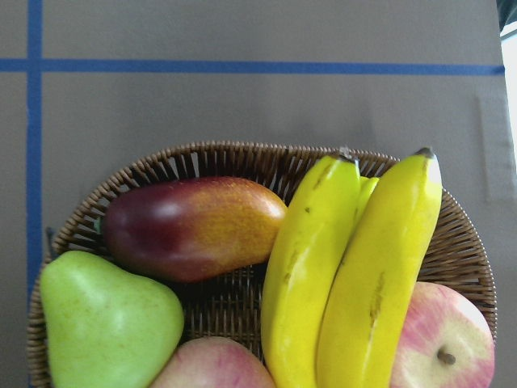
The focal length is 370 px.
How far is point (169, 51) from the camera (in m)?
0.29
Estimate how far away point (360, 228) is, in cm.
20.9
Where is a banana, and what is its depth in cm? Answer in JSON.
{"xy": [377, 272], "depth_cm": 19.5}
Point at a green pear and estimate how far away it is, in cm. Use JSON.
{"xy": [115, 321], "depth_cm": 19.4}
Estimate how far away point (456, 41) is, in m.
0.34
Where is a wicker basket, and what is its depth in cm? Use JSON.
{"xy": [221, 305], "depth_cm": 27.2}
